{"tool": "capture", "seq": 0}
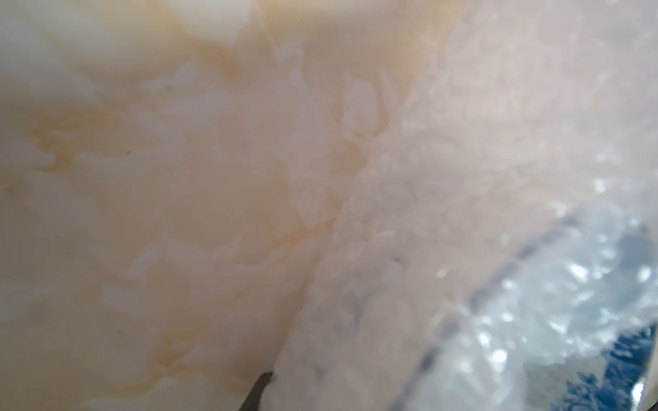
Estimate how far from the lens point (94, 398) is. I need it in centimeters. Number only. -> 7.3
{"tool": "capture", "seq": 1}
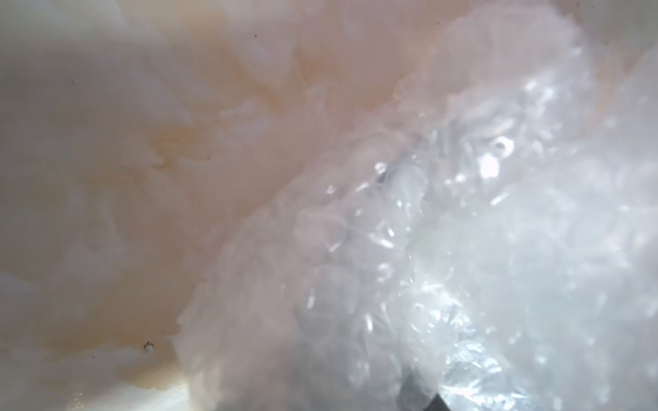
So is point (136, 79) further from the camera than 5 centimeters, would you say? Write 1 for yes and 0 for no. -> 1
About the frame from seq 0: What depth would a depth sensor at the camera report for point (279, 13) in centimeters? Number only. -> 8.0
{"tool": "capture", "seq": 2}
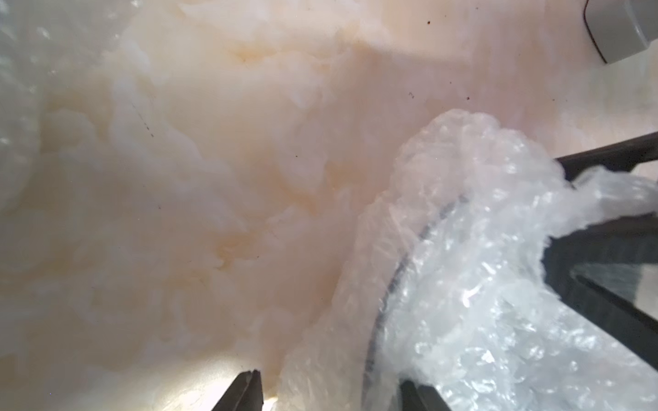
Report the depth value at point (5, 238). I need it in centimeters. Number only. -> 8.9
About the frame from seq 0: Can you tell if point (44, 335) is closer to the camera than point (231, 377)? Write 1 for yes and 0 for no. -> 1
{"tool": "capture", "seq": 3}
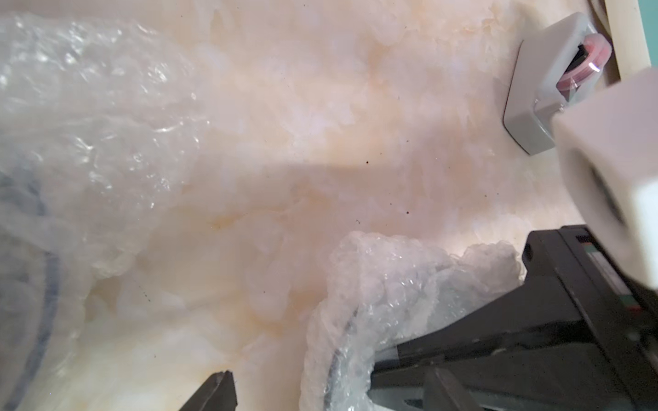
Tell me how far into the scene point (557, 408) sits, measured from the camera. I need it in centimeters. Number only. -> 9.2
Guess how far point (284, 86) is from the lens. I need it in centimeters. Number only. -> 18.7
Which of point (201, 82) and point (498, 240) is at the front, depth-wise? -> point (201, 82)
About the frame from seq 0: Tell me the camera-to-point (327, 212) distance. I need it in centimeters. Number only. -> 9.6
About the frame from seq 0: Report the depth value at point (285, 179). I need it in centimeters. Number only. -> 8.8
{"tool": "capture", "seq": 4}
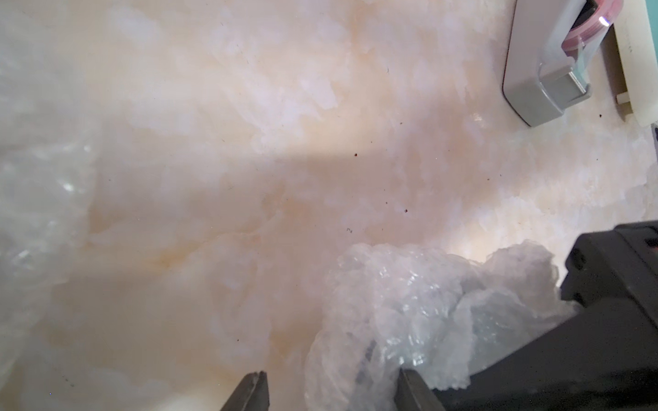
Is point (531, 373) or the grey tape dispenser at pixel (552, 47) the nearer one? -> point (531, 373)
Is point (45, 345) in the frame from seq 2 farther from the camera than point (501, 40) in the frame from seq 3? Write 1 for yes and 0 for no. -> 0
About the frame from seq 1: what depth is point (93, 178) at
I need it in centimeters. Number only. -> 9.0
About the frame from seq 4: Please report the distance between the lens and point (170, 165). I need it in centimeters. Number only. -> 12.0
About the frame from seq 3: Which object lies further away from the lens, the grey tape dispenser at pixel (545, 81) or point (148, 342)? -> grey tape dispenser at pixel (545, 81)
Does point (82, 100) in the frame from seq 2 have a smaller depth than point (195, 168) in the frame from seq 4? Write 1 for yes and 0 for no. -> 1
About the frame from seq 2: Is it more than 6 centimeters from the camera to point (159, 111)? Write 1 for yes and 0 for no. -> 1
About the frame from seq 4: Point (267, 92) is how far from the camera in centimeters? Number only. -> 14.5
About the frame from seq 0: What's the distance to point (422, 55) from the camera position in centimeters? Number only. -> 10.1
